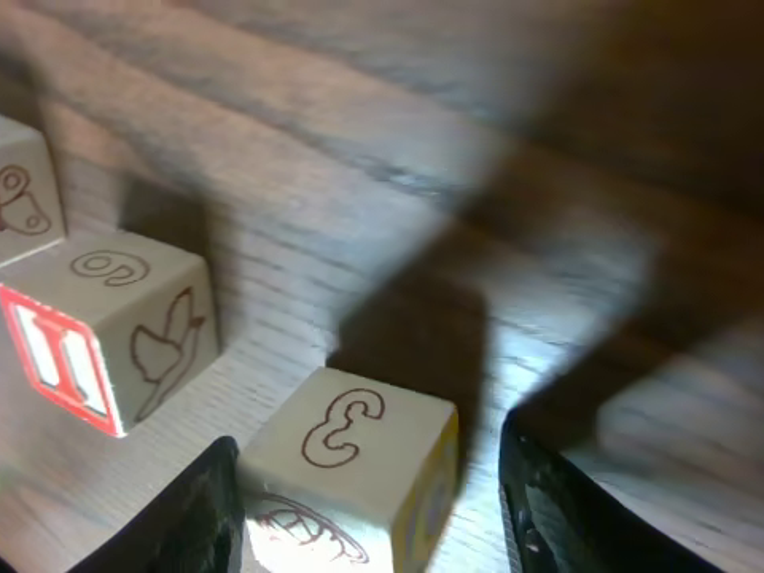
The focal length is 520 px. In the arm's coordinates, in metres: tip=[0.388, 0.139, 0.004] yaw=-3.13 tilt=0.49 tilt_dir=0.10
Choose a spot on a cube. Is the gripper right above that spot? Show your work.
Cube: at (349, 460)
Where the gripper would land: (358, 473)
Error right in the picture ≈ 0.001 m
Error up in the picture ≈ 0.009 m
Picture right, in the arm's axes = (cos(yaw), sin(yaw)) = (cos(-3.13), sin(-3.13)) = (-1.000, -0.012)
Picture up, in the arm's axes = (-sin(yaw), cos(yaw)) = (0.012, -1.000)
Move = error right × picture right + error up × picture up = 0.001 × (-1.000, -0.012) + 0.009 × (0.012, -1.000) = (-0.001, -0.009) m
Target = tip + move = (0.388, 0.139) + (-0.001, -0.009) = (0.387, 0.130) m
Length of the move = √((-0.001)² + (-0.009)²) = 0.009 m
Lined up (within 0.02 m)? 0.009 < 0.02, so yes
